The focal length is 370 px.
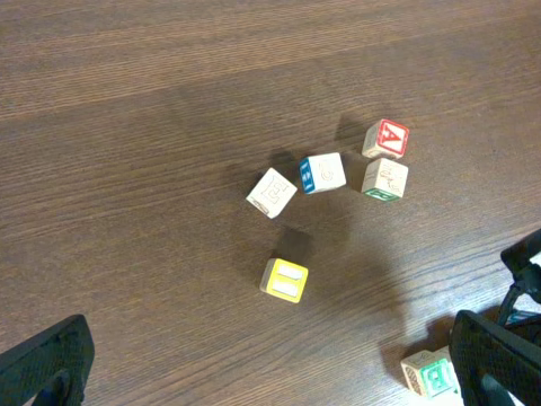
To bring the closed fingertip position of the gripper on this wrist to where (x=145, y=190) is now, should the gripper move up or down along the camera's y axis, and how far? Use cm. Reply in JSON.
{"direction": "up", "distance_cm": 4.5}

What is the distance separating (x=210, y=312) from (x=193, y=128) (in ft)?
0.553

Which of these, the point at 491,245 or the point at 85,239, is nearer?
the point at 85,239

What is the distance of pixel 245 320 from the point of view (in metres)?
0.323

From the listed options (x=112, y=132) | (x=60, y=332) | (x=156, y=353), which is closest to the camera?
(x=60, y=332)

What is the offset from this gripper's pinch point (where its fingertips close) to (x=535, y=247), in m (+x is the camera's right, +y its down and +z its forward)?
(0.172, -0.005, 0.138)

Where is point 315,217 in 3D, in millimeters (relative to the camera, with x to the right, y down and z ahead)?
(43, 14, 353)

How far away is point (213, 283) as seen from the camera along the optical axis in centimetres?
32.3

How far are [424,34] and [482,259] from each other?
26.3cm

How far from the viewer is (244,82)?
0.361m

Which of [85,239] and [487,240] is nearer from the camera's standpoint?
[85,239]

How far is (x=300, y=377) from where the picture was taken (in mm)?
325

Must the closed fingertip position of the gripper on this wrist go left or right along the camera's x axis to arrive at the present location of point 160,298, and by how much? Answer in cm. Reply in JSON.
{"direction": "left", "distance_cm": 9.3}

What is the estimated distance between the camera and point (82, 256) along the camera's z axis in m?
0.304

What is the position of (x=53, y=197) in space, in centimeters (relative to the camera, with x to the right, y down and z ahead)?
(-18.2, -0.4, 30.7)

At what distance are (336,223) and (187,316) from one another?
161 millimetres

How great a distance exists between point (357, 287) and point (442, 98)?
0.235 m

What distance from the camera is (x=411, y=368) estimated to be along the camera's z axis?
0.328 m

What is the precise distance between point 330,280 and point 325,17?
0.279 m

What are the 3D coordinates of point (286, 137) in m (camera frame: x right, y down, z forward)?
(0.016, -0.065, 0.361)

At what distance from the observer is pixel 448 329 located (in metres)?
0.363

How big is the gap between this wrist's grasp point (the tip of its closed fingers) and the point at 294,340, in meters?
0.252

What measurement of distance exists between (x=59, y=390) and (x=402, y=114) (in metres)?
0.391

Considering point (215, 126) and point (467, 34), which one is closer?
point (215, 126)

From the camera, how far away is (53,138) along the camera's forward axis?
31.5cm

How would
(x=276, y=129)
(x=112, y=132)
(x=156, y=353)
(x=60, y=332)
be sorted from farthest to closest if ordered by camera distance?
(x=276, y=129), (x=112, y=132), (x=156, y=353), (x=60, y=332)

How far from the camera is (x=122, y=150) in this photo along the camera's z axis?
1.068 ft
